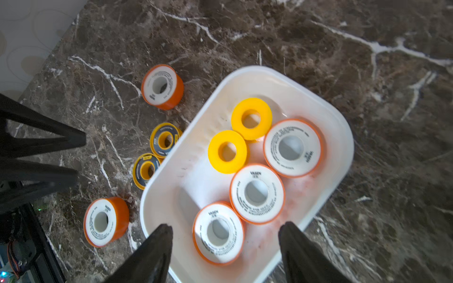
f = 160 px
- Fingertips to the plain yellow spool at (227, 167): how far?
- 5.0 in
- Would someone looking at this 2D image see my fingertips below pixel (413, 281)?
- no
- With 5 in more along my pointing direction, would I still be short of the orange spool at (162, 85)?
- yes
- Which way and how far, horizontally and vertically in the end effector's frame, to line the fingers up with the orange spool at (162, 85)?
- left 4.7 in, then up 1.7 in
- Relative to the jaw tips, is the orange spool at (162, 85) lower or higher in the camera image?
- higher
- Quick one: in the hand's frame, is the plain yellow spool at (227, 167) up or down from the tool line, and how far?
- down 1.7 in
